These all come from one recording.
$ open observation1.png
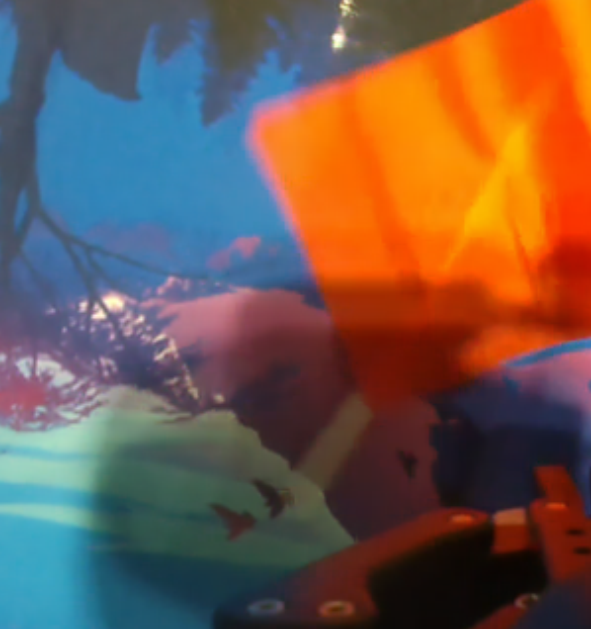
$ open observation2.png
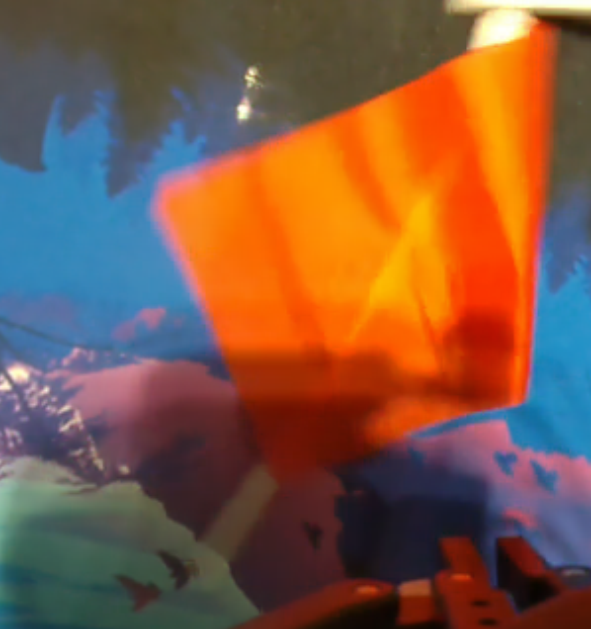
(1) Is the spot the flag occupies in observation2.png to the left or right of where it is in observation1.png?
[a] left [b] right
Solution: [a] left
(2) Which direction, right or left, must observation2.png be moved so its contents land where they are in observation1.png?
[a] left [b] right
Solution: [b] right
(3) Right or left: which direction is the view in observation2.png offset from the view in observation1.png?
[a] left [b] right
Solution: [b] right
